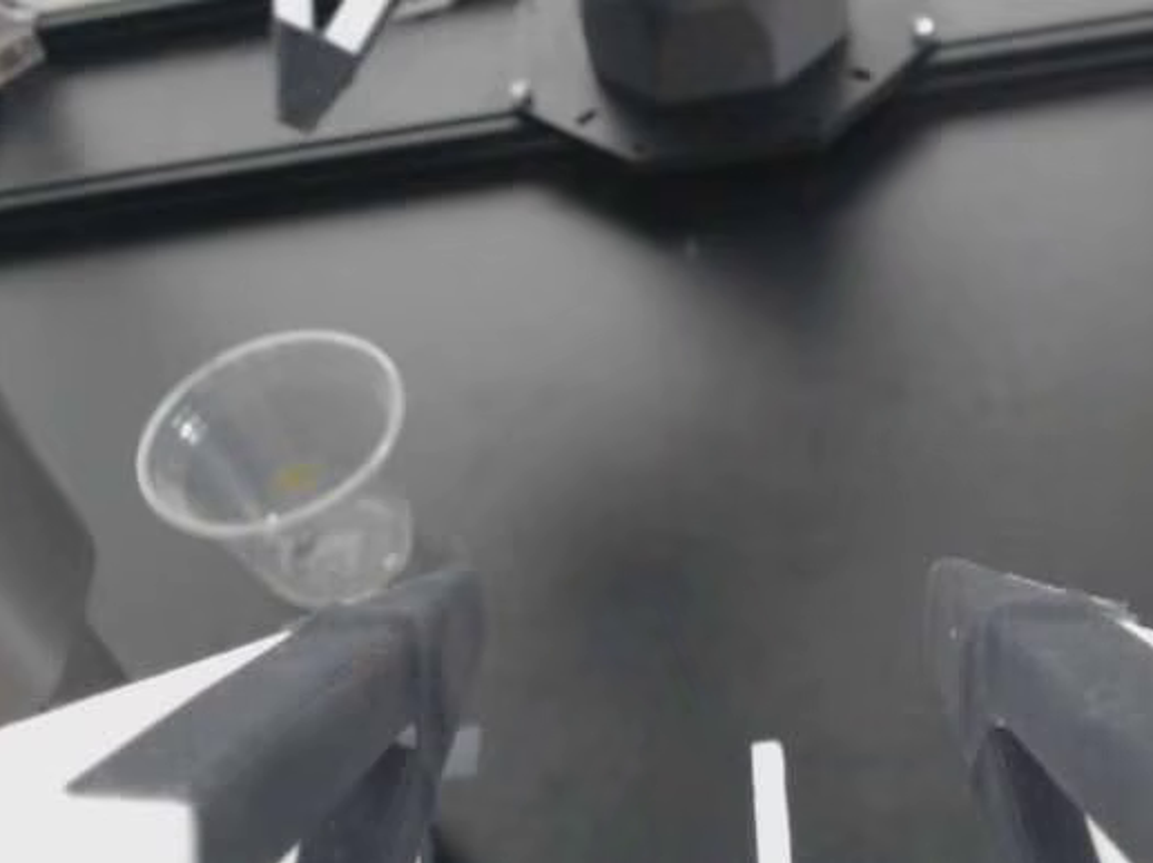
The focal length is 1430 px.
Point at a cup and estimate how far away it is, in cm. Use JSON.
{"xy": [262, 456], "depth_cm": 53.7}
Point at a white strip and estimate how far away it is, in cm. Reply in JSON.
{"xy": [768, 757], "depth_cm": 45.9}
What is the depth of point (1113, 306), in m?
0.554
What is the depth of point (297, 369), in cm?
52.0
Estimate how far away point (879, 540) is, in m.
0.504
